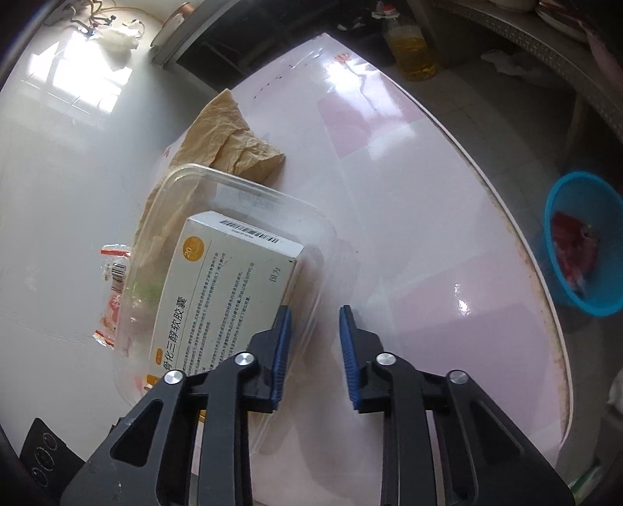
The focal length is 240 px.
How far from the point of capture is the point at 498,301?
10.8 cm

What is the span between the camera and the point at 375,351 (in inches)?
3.55

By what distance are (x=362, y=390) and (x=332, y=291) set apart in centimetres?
10.5

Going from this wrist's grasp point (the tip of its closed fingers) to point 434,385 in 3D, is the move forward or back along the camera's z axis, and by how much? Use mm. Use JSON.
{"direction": "back", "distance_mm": 59}

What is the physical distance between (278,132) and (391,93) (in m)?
0.15

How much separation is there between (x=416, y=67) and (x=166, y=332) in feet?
3.54

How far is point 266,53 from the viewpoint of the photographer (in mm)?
1024

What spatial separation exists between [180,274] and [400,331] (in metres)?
0.14

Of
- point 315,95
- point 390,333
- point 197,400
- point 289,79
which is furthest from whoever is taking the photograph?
point 289,79

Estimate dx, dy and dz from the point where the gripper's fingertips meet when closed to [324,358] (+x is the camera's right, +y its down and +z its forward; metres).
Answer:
(0.004, 0.038, 0.034)

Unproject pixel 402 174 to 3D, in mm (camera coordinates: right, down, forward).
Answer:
(64, -62, 166)

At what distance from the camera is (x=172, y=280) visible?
0.392 feet

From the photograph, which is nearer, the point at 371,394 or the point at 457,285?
the point at 371,394

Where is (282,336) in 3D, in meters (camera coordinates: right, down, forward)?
(-0.015, 0.034, 0.098)

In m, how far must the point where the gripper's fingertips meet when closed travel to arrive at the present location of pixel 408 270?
0.07

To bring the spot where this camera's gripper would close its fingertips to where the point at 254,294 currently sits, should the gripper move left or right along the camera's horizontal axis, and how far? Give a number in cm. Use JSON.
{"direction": "left", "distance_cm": 3.4}

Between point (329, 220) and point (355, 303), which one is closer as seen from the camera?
point (355, 303)

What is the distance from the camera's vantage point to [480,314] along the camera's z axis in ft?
0.37

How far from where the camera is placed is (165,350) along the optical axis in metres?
0.12

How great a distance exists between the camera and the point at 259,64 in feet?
3.62

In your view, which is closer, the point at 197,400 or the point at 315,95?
the point at 197,400

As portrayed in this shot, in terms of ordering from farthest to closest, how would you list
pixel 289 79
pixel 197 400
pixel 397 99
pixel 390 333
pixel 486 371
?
pixel 289 79, pixel 397 99, pixel 390 333, pixel 486 371, pixel 197 400

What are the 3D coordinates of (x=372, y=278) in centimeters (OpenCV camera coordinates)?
(3.7, 1.5, 16.0)

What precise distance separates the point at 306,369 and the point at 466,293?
125 millimetres

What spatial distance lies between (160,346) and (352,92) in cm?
29.6

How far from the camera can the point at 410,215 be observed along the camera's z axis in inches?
6.09

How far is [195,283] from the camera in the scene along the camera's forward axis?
0.389 ft
